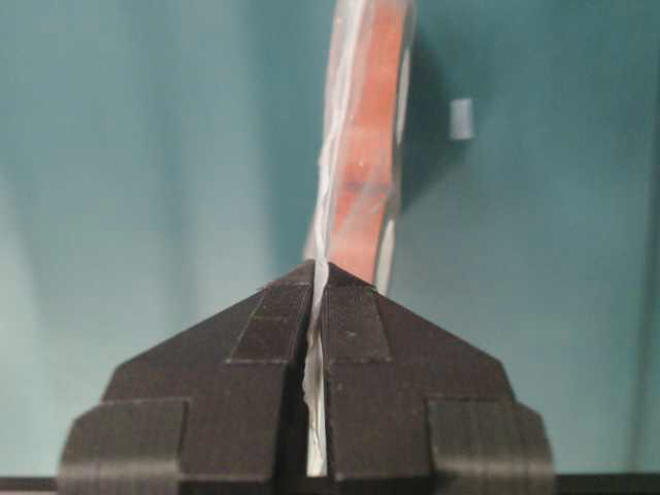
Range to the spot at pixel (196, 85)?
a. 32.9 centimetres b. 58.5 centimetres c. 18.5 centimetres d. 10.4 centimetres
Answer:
a.
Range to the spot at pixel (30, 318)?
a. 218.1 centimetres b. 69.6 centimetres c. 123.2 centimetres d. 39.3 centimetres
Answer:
d.
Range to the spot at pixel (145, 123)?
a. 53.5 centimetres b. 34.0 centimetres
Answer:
b.
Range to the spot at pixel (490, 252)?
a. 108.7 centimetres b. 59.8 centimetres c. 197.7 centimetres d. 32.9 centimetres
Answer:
d.
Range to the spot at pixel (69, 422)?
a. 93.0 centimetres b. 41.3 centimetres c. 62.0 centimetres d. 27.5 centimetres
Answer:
b.
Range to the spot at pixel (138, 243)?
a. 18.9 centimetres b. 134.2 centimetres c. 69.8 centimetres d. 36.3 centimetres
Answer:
d.
